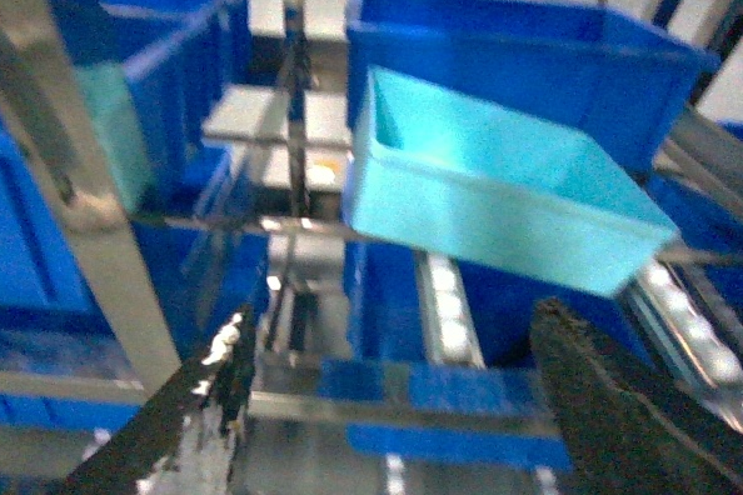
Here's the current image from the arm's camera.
gripper to the turquoise bin seen at 581,225: go left or go right?

Right

remaining TCP advance to the turquoise bin seen at 581,225?

32.2 cm

